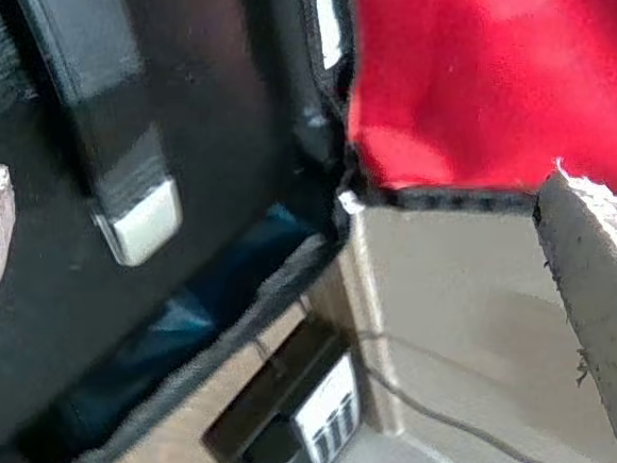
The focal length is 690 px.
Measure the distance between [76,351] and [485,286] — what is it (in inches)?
12.29

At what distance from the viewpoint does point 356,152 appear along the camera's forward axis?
0.310m

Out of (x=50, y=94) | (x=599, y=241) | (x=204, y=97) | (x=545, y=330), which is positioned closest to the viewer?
(x=599, y=241)

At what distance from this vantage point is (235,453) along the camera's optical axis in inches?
24.11

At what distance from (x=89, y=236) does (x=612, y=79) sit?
0.194 meters

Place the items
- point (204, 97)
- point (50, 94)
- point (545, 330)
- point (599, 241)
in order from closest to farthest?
point (599, 241)
point (50, 94)
point (204, 97)
point (545, 330)

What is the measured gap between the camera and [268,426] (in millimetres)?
622

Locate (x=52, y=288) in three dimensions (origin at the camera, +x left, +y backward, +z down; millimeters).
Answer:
(89, -232, 20)

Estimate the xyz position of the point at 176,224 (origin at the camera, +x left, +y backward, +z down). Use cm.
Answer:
(5.1, -26.2, -0.3)

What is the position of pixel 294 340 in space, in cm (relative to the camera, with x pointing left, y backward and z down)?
(1.5, -67.6, 10.6)

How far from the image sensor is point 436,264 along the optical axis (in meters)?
0.503

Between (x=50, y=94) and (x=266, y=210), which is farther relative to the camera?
(x=266, y=210)

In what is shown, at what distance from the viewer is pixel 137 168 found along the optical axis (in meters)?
0.231

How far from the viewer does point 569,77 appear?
0.267 m

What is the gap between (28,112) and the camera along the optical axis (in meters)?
0.200

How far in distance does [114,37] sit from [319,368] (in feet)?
1.618

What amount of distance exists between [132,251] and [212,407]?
1.356ft

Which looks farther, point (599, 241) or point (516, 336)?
point (516, 336)

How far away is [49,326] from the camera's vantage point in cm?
23.6

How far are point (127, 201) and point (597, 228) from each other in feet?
0.535

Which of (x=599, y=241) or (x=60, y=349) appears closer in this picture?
(x=599, y=241)

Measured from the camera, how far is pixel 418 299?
0.555m
